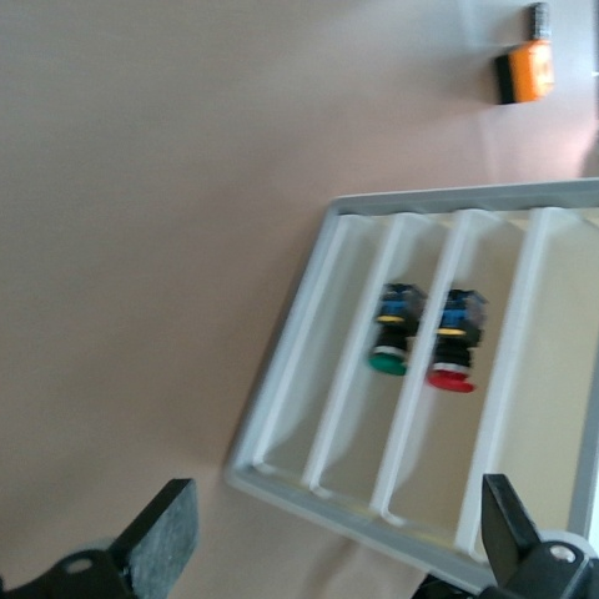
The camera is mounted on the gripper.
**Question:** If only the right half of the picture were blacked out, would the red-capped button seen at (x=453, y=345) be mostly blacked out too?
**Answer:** yes

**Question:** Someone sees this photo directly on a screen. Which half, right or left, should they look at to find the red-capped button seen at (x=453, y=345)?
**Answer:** right

